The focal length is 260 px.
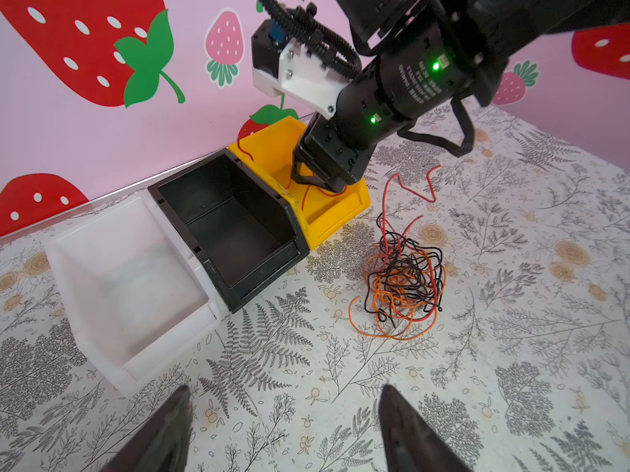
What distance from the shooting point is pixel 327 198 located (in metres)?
0.431

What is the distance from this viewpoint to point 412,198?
44.8cm

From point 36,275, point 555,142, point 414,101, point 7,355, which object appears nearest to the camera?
point 414,101

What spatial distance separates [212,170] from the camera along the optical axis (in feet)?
1.202

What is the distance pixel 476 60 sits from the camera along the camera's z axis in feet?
0.585

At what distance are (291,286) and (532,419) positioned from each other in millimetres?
274

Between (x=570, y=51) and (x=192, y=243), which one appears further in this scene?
(x=570, y=51)

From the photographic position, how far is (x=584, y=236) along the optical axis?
0.424m

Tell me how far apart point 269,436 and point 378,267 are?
22.6cm

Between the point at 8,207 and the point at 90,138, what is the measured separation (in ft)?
0.522

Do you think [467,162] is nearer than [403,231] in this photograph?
No

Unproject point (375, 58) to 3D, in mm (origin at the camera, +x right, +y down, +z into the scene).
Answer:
(45, -127, 215)

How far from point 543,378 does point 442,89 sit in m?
0.302

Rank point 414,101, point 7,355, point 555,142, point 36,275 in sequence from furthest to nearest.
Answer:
point 555,142
point 36,275
point 7,355
point 414,101

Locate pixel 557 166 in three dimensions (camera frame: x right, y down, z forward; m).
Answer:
(0.418, -0.111, 0.515)

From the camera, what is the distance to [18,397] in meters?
0.240

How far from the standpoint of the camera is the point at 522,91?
2.097 ft

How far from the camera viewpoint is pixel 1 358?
0.258m

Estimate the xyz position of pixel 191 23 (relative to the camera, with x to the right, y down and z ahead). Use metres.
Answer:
(-0.182, -0.289, 0.379)

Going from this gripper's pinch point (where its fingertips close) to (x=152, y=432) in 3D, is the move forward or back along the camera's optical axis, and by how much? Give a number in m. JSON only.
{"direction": "back", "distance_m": 0.026}

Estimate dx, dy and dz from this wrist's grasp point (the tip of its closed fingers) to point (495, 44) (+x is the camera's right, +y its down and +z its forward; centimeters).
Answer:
(10.9, -15.2, 7.0)

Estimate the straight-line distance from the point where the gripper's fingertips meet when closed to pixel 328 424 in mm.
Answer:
206

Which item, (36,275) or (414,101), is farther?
(36,275)

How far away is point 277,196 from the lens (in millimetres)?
324

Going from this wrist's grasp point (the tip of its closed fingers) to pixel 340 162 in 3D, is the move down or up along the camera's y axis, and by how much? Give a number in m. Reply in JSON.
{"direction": "up", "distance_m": 0.120}

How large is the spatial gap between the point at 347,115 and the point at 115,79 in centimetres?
35.1

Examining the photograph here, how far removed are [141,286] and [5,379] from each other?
0.520ft
